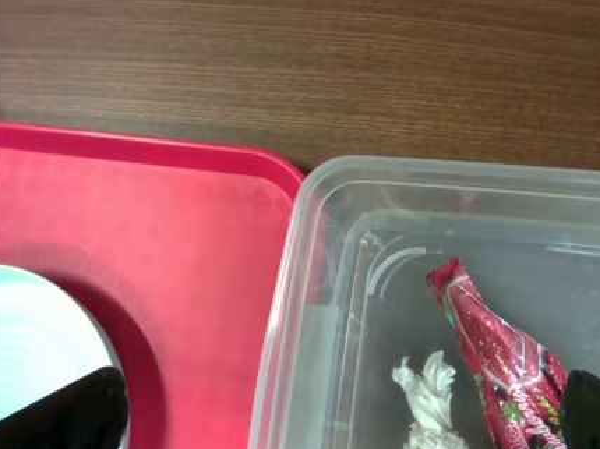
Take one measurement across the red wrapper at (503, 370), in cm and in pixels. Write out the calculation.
Actual size ≈ 3.8 cm
Edges: (476, 381), (550, 353)
Size in the image = √((550 − 476)² + (381 − 353)²) = 79 px
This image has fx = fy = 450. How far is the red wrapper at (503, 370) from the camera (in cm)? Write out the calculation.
Depth = focal length × actual size ÷ size in the image = 450 × 3.8 ÷ 79 = 21.6 cm
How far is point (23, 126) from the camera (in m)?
0.278
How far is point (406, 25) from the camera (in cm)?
27.2
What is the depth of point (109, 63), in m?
0.296
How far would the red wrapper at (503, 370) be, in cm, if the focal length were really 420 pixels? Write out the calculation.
Depth = focal length × actual size ÷ size in the image = 420 × 3.8 ÷ 79 = 20.2 cm
